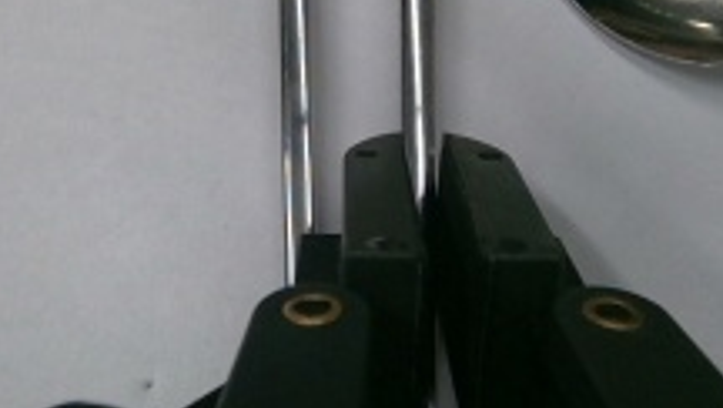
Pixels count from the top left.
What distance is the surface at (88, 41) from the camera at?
4.7 inches
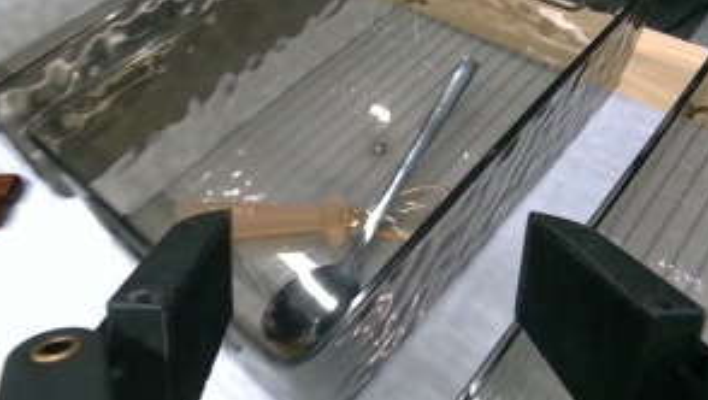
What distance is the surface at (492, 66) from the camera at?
12.6 inches
